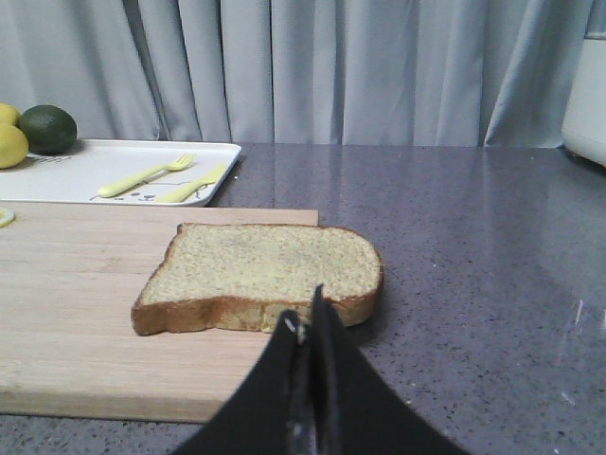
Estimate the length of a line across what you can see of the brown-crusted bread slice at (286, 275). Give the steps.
Physical size ~ 14.1 cm
Edge pixels: (150, 279), (382, 273)
Apparent size = sqrt((382 - 150)**2 + (279 - 273)**2) = 232 px
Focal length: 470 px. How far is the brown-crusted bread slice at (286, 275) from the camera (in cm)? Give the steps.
Distance = focal length * physical size / apparent size = 470 * 14.1 / 232 = 28.6 cm
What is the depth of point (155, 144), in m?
0.70
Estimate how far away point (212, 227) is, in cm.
35.0
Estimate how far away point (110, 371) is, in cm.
22.8
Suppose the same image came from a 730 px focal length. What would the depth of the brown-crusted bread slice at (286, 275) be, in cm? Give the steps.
Distance = focal length * physical size / apparent size = 730 * 14.1 / 232 = 44.4 cm
